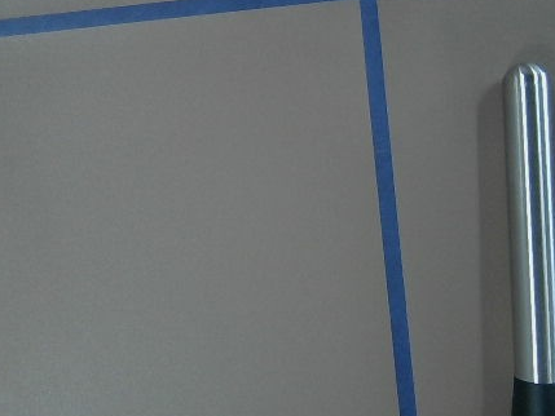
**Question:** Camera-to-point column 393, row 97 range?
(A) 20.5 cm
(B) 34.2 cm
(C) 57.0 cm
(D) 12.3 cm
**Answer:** (B) 34.2 cm

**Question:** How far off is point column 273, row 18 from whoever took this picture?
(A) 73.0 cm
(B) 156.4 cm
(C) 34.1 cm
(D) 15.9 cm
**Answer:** (C) 34.1 cm

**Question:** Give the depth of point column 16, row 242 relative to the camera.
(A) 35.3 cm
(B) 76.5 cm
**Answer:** (A) 35.3 cm

